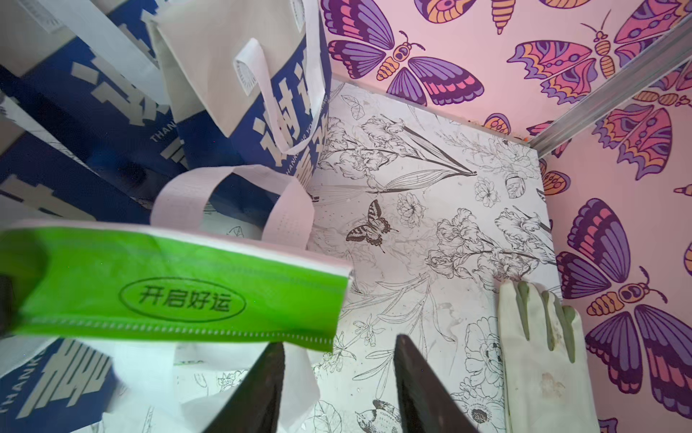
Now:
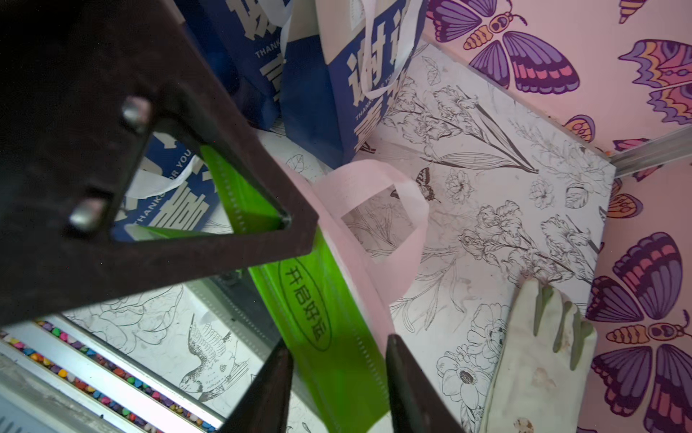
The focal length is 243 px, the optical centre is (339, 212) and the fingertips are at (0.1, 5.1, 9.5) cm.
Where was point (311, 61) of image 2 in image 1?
[211, 135]
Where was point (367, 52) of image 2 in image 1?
[274, 112]
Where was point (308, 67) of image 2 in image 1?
[211, 142]
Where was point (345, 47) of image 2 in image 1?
[245, 113]
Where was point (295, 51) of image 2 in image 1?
[189, 130]
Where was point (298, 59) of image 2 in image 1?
[197, 137]
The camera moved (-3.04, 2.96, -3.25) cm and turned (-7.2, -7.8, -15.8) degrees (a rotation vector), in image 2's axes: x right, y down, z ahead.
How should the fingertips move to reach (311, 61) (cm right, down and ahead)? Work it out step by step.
Match in image 1: (211, 135)
Lens distortion: small
Without the rotation = (211, 135) rotated by (7.2, 7.8, 15.8) degrees = (274, 77)
Parallax in x = 274 − 311 = -37 px
Pixels from centre = 274 − 339 = -65 px
Depth = (focal length × move right − pixels from centre × move ahead) ÷ parallax = (243 × (-3.04) − (-65) × (-3.25)) ÷ (-37) = (-738.72 − 211.25) ÷ (-37) = -949.97 ÷ (-37) = 25.7 cm
Right of the camera ≈ -3.0 cm
Down from the camera ≈ -14.9 cm
From the fingertips = (right, down, depth) − fingertips = (-3.0, -14.9, 25.7) − (0.1, 5.1, 9.5) = (-3.1, -20.0, 16.2) cm
Would closing now pinch that exact spot? no
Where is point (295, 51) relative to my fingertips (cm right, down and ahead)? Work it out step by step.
Match in image 1: (189, 130)
Lens distortion: small
Without the rotation = (189, 130) rotated by (7.2, 7.8, 15.8) degrees = (255, 67)
Parallax in x = 255 − 295 = -40 px
Pixels from centre = 255 − 339 = -84 px
Depth = (focal length × move right − pixels from centre × move ahead) ÷ parallax = (243 × (-3.04) − (-84) × (-3.25)) ÷ (-40) = (-738.72 − 273) ÷ (-40) = -1011.72 ÷ (-40) = 25.3 cm
Right of the camera ≈ -4.6 cm
Down from the camera ≈ -15.6 cm
From the fingertips = (right, down, depth) − fingertips = (-4.6, -15.6, 25.3) − (0.1, 5.1, 9.5) = (-4.7, -20.7, 15.8) cm
Would closing now pinch that exact spot? no
